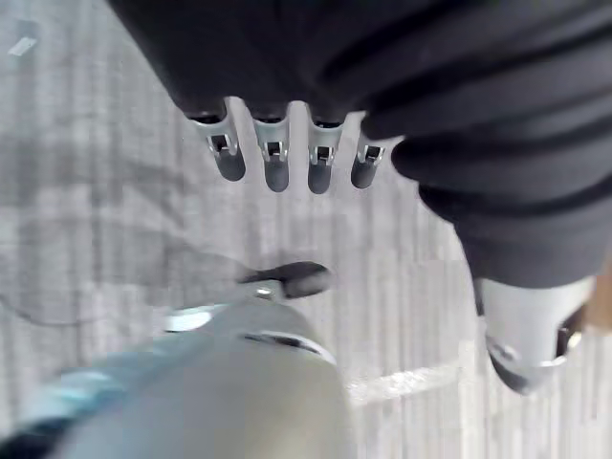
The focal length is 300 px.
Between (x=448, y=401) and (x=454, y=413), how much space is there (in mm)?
45

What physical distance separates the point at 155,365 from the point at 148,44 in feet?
0.342

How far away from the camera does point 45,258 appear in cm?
51.5

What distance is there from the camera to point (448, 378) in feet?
2.560

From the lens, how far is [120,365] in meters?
0.114

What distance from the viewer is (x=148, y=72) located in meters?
0.541

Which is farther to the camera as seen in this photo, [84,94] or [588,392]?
[588,392]

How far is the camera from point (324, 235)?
2.123 ft

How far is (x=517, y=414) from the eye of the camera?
0.873 metres

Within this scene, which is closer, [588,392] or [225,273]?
[225,273]

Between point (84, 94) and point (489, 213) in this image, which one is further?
point (84, 94)

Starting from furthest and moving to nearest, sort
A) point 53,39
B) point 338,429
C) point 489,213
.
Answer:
point 53,39 > point 338,429 > point 489,213

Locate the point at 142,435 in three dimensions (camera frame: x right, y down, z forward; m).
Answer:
(-0.050, 0.055, 0.087)

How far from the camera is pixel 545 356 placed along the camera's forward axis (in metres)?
0.087

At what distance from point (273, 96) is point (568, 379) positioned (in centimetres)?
126.1

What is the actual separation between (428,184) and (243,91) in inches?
2.16

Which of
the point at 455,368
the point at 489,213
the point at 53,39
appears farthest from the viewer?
the point at 455,368

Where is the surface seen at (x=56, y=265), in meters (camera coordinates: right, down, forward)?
(-0.448, 0.030, 0.520)

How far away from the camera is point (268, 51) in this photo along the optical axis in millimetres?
62

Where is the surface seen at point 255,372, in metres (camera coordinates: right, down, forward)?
(-0.024, 0.052, 0.126)

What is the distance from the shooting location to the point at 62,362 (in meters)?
0.530

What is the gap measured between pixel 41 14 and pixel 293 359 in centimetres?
72.6

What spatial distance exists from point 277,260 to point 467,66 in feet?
1.929
